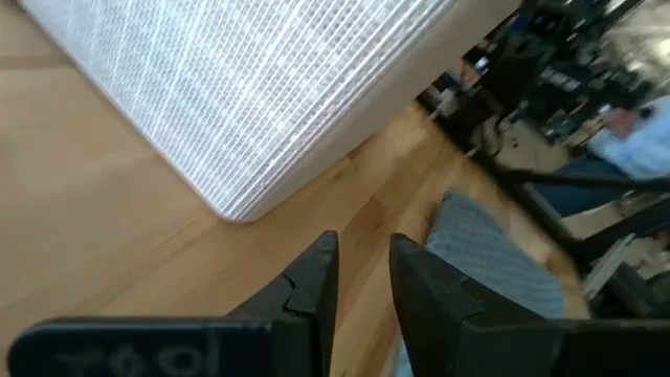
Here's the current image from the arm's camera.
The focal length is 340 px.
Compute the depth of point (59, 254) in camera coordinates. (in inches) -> I'd say 6.6 inches.
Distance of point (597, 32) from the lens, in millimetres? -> Maybe 448 millimetres.
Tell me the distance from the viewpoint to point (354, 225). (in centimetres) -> I'd say 31.8 centimetres.
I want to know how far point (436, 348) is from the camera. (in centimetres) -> Maybe 7.0 centimetres.
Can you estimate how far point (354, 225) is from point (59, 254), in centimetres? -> Estimated: 21.6 centimetres.
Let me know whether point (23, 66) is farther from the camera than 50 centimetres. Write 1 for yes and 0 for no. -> 0
